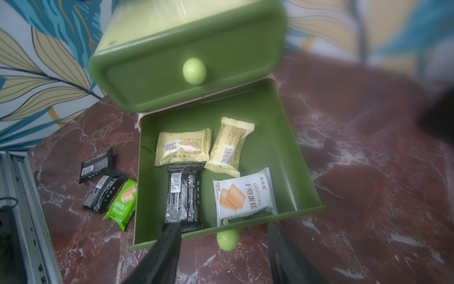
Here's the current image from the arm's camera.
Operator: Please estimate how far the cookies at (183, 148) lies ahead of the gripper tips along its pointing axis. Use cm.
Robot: About 14 centimeters.
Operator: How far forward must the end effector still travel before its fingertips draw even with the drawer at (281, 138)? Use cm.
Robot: About 15 centimeters.
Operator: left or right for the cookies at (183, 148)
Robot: Left.
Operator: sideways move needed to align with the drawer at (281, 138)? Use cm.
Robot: 8 centimeters to the right.
